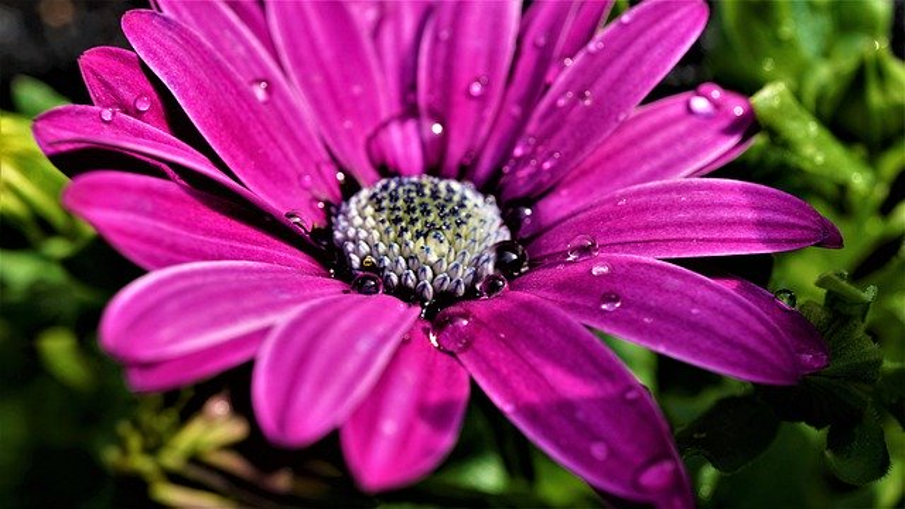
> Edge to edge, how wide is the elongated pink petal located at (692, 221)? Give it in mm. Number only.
5
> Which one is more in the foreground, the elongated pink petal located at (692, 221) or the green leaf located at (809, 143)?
elongated pink petal
